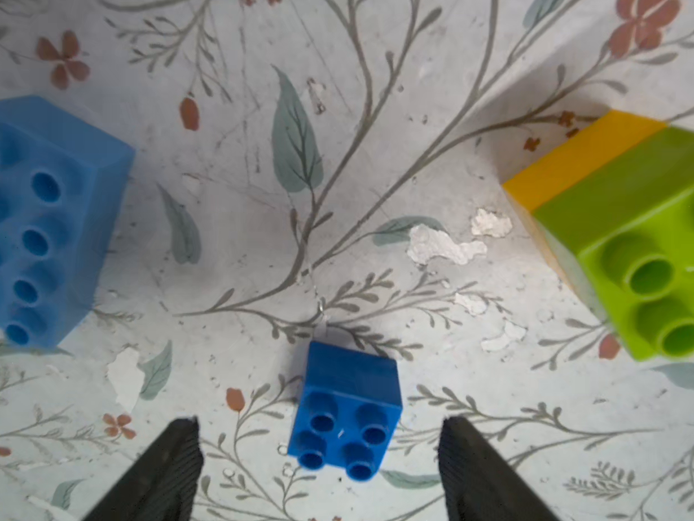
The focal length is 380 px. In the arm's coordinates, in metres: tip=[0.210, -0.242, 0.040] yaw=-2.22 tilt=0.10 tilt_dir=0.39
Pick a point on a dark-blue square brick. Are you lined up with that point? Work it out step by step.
Dark-blue square brick: pixel (346, 415)
Spot straight below the gripper: (337, 356)
Error right in the picture ≈ 0.004 m
Error up in the picture ≈ -0.013 m
Picture right, in the arm's axes = (cos(yaw), sin(yaw)) = (cos(-2.22), sin(-2.22)) = (-0.605, -0.797)
Picture up, in the arm's axes = (-sin(yaw), cos(yaw)) = (0.797, -0.605)
Move = error right × picture right + error up × picture up = 0.004 × (-0.605, -0.797) + (-0.013) × (0.797, -0.605) = (-0.013, 0.005) m
New position = tip + move = (0.210, -0.242) + (-0.013, 0.005) = (0.197, -0.237) m
Distance to move = √((-0.013)² + 0.005²) = 0.014 m
Lined up (within 0.02 m)? 0.014 < 0.02, so yes
